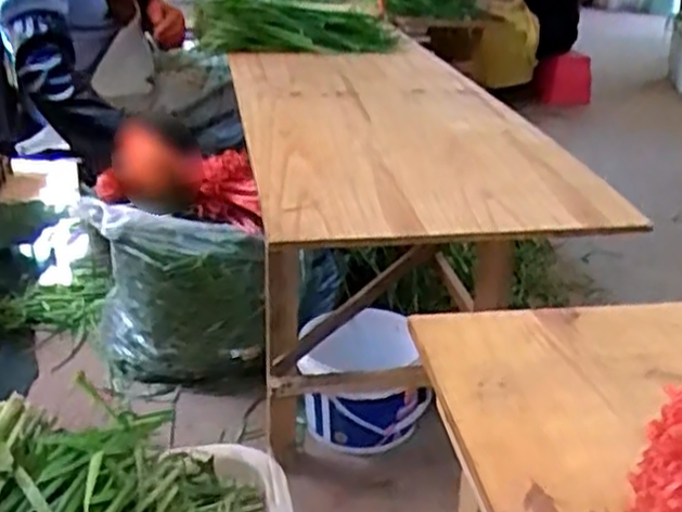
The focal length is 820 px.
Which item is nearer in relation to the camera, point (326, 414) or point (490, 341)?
point (490, 341)

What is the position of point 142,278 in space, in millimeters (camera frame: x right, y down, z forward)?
(-390, 44, 1614)

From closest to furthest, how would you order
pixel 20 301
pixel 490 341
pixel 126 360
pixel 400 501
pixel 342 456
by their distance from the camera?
pixel 490 341
pixel 400 501
pixel 342 456
pixel 126 360
pixel 20 301

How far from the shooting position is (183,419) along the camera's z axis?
5.319ft

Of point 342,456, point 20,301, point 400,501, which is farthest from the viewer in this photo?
point 20,301

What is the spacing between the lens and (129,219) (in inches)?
61.02

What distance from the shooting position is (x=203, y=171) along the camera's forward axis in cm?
162.2

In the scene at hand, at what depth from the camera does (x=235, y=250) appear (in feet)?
5.134

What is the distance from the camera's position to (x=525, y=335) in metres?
0.713

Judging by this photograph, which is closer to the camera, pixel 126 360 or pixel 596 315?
pixel 596 315

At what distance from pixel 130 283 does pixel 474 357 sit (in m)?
1.102

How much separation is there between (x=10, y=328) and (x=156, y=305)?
0.465 metres

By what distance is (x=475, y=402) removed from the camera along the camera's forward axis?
0.622m

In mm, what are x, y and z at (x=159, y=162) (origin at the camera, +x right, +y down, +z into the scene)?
(-381, -197, 1726)

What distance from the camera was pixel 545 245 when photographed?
225.9cm

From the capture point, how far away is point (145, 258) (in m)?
1.594

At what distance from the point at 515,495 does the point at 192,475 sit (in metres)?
0.481

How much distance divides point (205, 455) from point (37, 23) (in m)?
1.153

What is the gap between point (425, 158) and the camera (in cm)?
109.1

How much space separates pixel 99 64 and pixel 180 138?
253mm

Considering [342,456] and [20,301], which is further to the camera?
[20,301]

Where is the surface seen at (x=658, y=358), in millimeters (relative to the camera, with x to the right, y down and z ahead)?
(269, 87, 683)

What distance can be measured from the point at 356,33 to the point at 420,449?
989 millimetres
